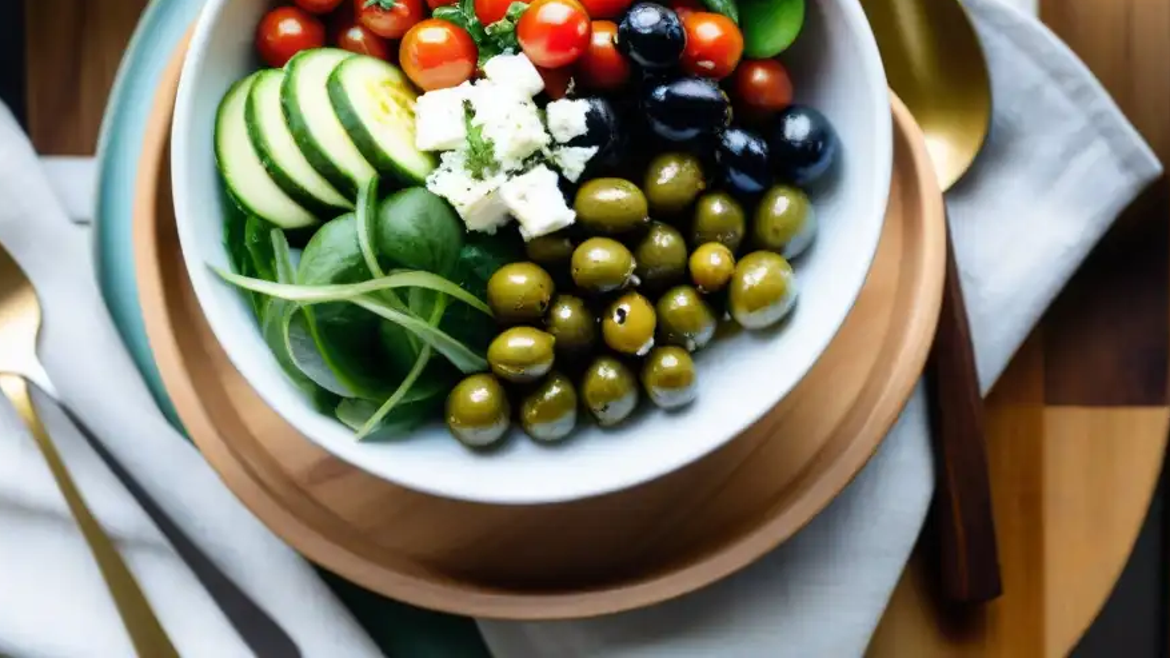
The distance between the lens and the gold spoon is 65.6 centimetres.
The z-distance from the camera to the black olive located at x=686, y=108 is 58.3 centimetres.
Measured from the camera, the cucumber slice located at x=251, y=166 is 60.0 centimetres away.
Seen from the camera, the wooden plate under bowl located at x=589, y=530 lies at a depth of 63.3 centimetres.
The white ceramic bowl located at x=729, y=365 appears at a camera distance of 59.9 centimetres.
